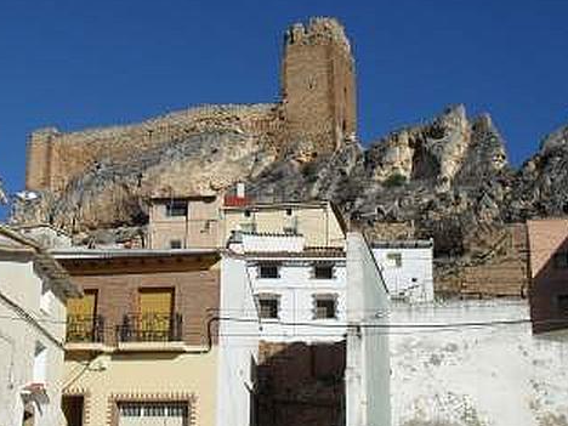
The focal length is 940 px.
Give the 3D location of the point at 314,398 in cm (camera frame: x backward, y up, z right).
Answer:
(-3207, -621, 102)

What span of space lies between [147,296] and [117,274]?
1.12 meters

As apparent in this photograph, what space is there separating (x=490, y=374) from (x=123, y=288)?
9.99 meters

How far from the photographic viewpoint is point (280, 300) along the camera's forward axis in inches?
1476

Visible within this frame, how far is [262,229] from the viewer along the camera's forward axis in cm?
4557

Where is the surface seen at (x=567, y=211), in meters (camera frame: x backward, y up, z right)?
(-47.21, 0.08, 13.79)

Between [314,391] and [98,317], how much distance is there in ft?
31.4

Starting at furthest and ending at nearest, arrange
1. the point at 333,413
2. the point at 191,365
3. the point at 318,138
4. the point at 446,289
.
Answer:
the point at 318,138 → the point at 446,289 → the point at 333,413 → the point at 191,365

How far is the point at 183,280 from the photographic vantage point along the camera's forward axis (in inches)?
1004

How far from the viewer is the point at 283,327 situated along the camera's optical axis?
35.4 metres

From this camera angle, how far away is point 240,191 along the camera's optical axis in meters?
52.8

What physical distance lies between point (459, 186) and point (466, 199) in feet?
14.5

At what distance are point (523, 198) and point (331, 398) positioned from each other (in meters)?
21.5

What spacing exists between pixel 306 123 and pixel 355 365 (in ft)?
168

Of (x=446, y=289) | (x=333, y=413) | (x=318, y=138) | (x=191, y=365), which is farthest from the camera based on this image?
(x=318, y=138)

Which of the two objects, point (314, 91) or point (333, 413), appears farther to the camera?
point (314, 91)

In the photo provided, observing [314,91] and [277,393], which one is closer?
[277,393]

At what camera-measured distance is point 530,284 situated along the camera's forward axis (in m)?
42.1

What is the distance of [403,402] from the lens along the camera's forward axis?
81.8 feet

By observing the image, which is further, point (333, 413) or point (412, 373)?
point (333, 413)

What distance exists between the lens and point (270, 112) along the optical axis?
75.4 metres

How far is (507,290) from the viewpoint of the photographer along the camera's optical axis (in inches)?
1710

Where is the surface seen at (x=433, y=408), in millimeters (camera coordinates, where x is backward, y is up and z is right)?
(-24767, -5000, 3824)
